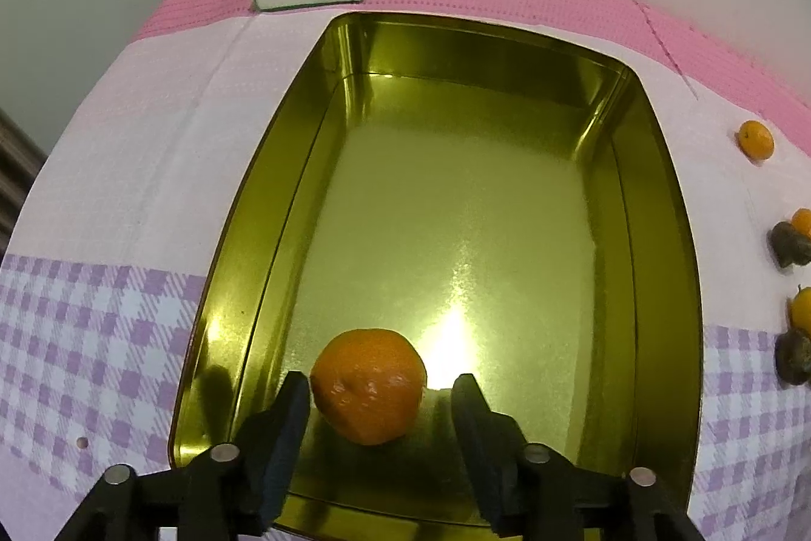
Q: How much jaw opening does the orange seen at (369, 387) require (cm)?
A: about 3.8 centimeters
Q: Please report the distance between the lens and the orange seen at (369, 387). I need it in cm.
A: about 11.1 centimeters
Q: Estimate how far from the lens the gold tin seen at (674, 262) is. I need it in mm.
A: about 119 millimeters
